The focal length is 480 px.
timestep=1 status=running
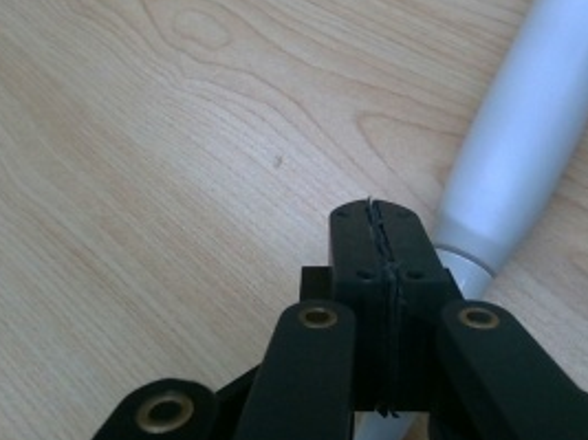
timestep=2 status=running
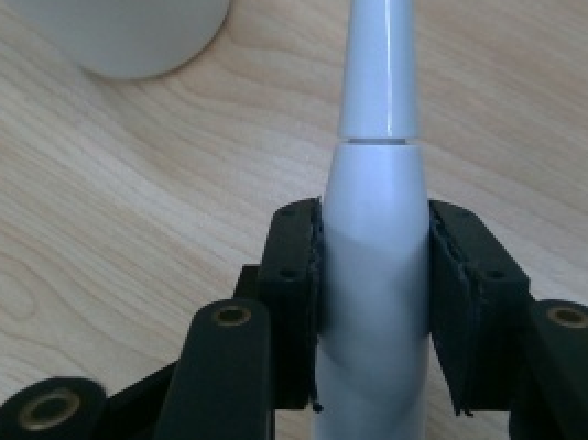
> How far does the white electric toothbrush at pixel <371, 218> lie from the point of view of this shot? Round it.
9 cm
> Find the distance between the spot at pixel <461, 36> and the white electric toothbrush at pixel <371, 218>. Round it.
11 cm
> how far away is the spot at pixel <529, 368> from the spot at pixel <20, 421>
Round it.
7 cm
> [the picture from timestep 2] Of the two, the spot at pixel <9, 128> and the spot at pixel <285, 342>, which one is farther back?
the spot at pixel <9, 128>
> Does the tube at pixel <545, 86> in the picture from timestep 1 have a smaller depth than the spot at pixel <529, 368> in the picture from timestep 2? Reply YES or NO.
NO
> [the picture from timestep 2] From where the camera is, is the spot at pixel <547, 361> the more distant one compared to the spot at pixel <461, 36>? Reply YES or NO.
NO
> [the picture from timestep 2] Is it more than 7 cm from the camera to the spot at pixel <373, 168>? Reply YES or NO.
YES
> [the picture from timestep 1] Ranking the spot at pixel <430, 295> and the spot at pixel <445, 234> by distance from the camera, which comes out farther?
the spot at pixel <445, 234>
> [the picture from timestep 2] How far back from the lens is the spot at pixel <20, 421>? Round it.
6 cm
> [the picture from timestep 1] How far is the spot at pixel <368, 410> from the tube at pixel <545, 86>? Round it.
9 cm
